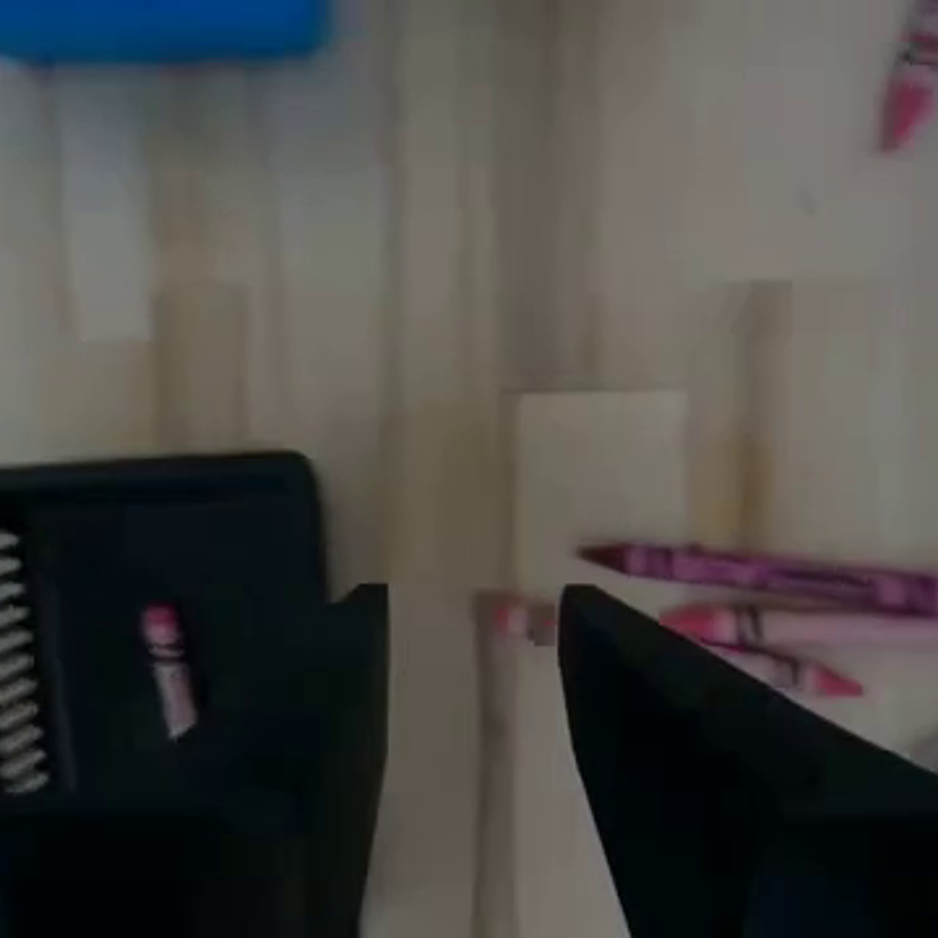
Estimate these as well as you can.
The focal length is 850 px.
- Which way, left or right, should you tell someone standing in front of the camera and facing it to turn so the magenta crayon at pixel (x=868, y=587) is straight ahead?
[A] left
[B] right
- [A]
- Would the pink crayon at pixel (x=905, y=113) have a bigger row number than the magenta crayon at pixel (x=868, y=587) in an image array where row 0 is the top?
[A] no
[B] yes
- [A]
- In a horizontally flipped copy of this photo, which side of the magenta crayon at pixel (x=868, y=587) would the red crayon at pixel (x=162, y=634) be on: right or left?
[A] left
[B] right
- [B]
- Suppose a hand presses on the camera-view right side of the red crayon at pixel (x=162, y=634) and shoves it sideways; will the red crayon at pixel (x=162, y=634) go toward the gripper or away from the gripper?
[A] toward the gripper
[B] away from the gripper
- [B]
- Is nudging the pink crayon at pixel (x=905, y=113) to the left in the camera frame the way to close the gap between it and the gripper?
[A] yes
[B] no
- [A]
